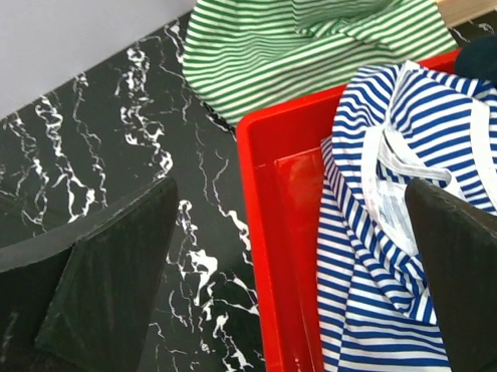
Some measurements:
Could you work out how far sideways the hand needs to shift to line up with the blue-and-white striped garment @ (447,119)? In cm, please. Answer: 11.3 to the right
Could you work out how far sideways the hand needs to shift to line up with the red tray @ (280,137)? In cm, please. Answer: 2.1 to the left
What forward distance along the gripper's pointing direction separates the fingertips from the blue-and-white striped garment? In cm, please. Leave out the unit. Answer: 12.2
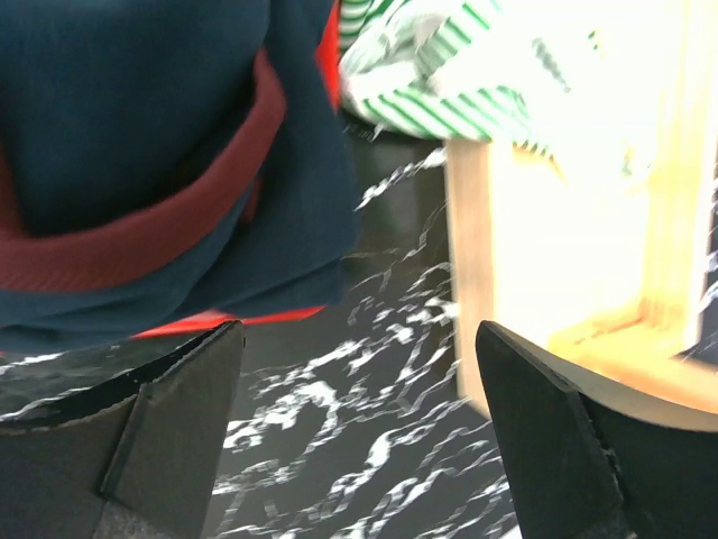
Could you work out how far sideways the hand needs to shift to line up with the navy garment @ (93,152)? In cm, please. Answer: 6.4 to the left
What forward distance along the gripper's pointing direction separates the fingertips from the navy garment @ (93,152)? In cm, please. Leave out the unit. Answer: 1.0
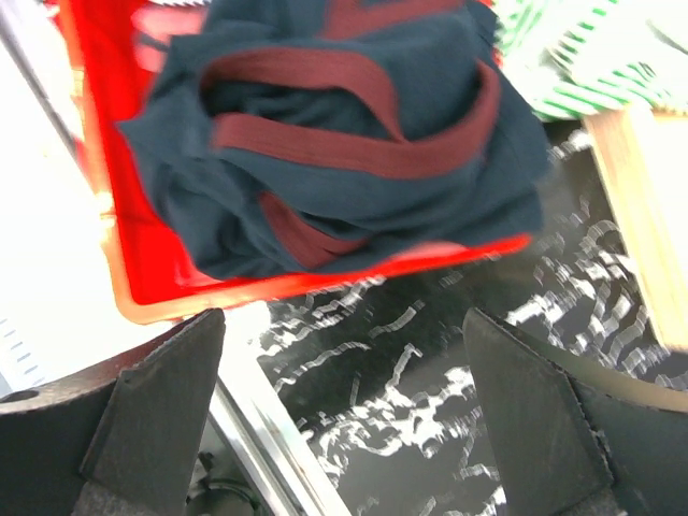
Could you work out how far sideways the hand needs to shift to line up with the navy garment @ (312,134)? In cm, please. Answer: 1.5 to the left
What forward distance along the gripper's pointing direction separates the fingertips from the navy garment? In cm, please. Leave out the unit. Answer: 9.2
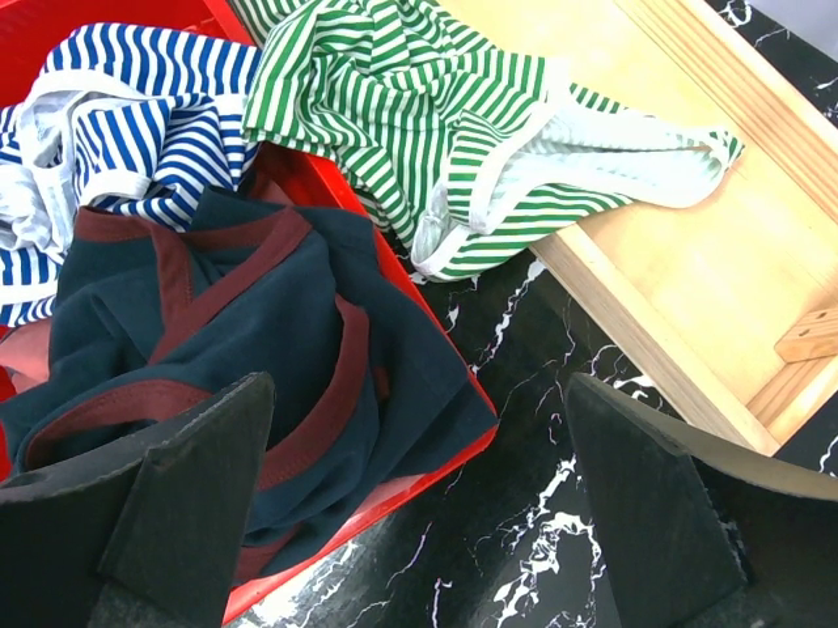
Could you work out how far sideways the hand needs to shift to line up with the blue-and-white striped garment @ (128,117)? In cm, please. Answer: 16.3 to the left
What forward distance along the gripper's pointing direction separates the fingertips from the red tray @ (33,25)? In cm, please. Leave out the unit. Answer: 31.8
